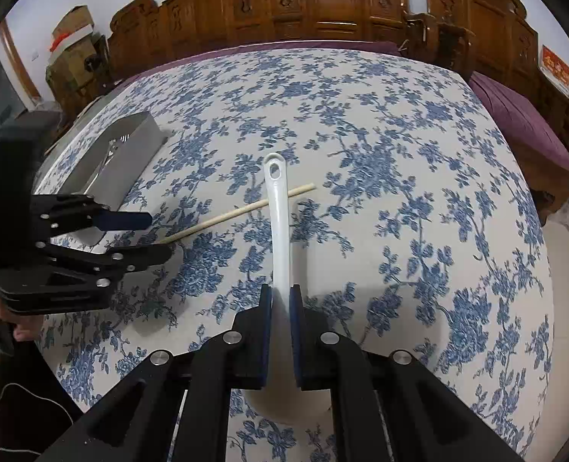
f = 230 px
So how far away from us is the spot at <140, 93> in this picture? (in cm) The depth is 50.8 cm.
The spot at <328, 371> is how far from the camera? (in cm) Depth: 6.7 cm.
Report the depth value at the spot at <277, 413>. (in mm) About 99 mm.
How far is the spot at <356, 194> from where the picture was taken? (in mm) The depth is 208 mm.
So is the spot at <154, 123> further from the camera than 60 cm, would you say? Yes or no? no
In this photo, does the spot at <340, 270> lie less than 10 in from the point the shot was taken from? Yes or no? yes
